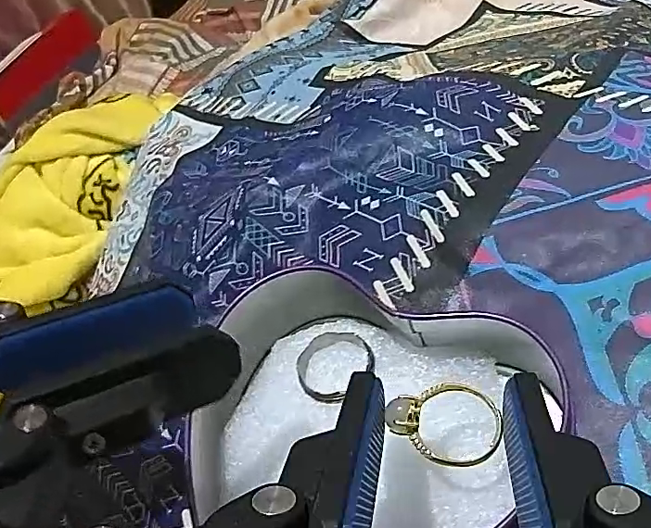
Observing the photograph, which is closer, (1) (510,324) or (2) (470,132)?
(1) (510,324)

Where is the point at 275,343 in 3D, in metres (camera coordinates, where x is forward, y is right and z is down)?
(0.168, -0.015, 0.023)

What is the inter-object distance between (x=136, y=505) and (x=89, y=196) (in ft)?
1.047

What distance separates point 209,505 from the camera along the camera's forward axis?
0.442 ft

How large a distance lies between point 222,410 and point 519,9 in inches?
14.62

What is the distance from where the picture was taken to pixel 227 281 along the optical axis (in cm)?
21.3

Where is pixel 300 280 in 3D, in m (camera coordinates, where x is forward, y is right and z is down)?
(0.166, -0.007, 0.005)

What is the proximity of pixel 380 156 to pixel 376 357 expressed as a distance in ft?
0.321

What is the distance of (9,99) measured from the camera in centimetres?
100.7

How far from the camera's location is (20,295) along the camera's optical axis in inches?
15.88

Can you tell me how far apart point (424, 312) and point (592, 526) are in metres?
0.113

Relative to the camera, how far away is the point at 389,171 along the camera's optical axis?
0.723ft

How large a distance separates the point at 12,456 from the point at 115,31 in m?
1.000

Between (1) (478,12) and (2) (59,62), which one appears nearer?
(1) (478,12)

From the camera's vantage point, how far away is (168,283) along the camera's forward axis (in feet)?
0.464

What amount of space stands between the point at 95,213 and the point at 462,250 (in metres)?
0.346

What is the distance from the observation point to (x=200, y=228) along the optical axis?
248 millimetres

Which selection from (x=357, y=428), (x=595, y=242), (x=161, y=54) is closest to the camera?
(x=357, y=428)

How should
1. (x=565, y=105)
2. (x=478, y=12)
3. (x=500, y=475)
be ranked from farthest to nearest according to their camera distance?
(x=478, y=12), (x=565, y=105), (x=500, y=475)

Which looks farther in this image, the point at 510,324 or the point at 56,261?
the point at 56,261

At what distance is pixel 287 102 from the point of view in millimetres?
324

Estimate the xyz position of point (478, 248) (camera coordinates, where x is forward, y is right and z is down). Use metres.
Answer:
(0.182, 0.050, -0.005)

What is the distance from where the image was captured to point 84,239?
0.427 m
